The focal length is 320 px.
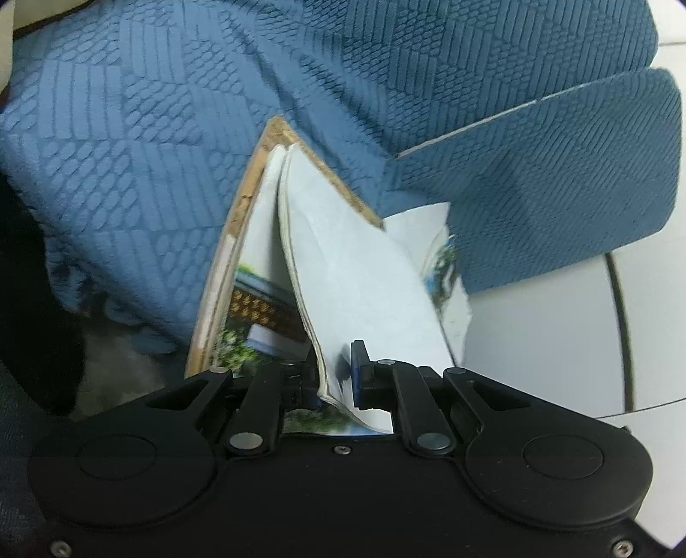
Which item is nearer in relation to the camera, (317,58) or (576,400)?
(317,58)

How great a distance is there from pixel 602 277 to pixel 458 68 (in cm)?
53.9

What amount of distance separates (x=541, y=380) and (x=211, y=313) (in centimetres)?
63.7

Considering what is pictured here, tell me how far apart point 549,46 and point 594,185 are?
0.762 ft

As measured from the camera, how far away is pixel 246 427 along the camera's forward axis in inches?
2.54

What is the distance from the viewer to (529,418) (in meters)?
0.062

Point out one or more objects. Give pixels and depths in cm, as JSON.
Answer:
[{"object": "blue quilted sofa cushion", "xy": [142, 150], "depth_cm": 17.0}]

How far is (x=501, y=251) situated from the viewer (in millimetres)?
554

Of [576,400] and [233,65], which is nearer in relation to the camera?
[233,65]

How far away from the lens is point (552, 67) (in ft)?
0.974

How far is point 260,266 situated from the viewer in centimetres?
19.0

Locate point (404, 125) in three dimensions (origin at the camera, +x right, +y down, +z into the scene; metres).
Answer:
(0.090, -0.208, 0.420)

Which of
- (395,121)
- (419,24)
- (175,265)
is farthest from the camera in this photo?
(395,121)

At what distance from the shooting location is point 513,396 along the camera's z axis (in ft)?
0.248

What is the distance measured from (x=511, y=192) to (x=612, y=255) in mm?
372

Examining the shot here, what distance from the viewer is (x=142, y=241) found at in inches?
6.64

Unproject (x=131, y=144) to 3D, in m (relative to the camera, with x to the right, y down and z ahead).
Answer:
(-0.135, -0.083, 0.164)

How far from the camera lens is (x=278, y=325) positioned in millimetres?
192
